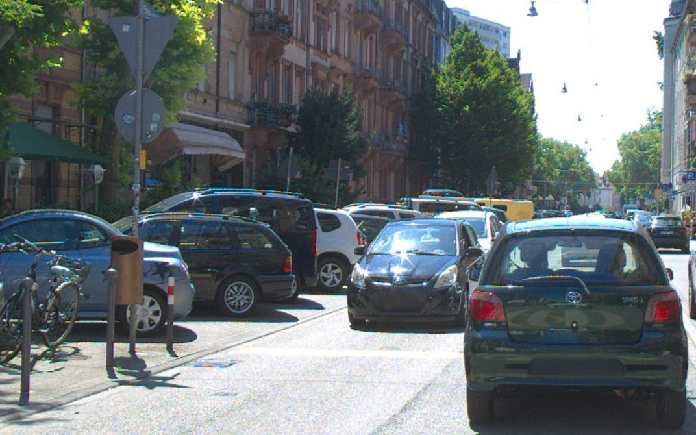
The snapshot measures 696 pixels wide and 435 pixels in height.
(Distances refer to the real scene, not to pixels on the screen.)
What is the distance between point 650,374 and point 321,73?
151ft

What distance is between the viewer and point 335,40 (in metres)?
54.7

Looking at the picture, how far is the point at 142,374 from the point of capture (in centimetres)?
1037

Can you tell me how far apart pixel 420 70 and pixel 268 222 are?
62.8m

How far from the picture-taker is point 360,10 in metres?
60.1

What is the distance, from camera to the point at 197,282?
516 inches

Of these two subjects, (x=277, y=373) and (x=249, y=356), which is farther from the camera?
(x=249, y=356)

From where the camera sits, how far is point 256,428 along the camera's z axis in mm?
7744

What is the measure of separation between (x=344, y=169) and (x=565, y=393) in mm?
29088

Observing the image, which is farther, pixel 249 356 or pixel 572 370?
pixel 249 356

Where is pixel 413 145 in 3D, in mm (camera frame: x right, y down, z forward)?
(4354, -4598, 69376)

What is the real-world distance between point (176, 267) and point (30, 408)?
4.87 meters

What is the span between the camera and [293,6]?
49194 millimetres

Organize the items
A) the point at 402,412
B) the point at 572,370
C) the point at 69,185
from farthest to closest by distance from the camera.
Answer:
the point at 69,185 > the point at 402,412 > the point at 572,370

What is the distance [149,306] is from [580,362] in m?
6.03

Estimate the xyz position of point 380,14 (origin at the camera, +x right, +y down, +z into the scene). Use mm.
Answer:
(1859, -11145, 60330)

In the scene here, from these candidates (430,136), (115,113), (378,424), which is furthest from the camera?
(430,136)

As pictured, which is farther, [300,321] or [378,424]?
[300,321]

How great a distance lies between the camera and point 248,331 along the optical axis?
47.0ft

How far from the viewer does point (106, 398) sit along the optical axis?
920 centimetres

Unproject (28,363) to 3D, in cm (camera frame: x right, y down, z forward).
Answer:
(-318, 139, 1066)

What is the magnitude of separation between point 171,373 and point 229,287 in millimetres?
5169

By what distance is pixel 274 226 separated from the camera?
646 inches
